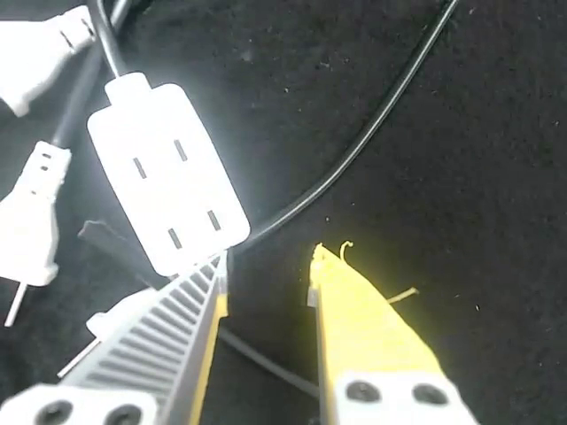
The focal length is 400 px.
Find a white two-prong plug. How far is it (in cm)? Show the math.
Location: (28, 221)
Edge pixels: (21, 302), (39, 142)
Span in pixels = √((39 − 21)² + (302 − 142)²) = 161 px
Real span ≈ 4.8 cm
Depth = focal length × real span ÷ span in pixels = 400 × 4.8 ÷ 161 = 11.9 cm
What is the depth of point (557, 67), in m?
0.160
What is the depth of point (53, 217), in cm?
11.6
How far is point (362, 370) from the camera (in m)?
0.081
